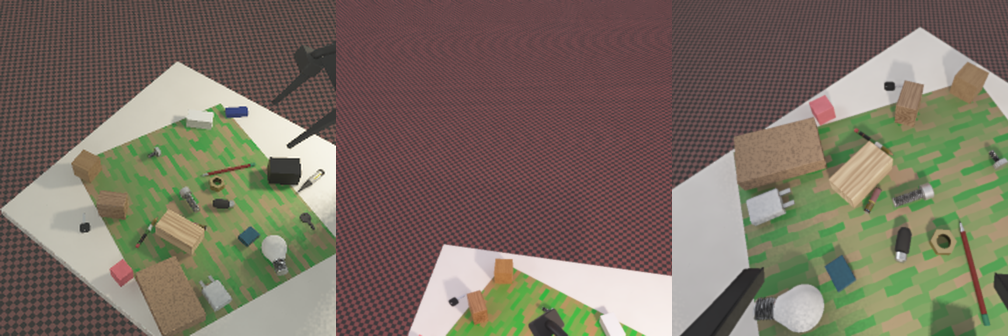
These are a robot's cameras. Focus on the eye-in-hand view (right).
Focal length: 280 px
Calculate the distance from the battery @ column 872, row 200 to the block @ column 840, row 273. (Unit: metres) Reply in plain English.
The distance from the battery @ column 872, row 200 to the block @ column 840, row 273 is 0.113 m.

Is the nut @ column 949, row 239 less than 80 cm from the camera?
yes

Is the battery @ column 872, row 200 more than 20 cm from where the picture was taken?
yes

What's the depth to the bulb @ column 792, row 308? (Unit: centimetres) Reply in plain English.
The camera is separated from the bulb @ column 792, row 308 by 35.0 cm.

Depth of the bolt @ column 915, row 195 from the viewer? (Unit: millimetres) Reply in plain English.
The distance between the lens and the bolt @ column 915, row 195 is 422 mm.

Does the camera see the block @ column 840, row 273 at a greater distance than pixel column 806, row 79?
no

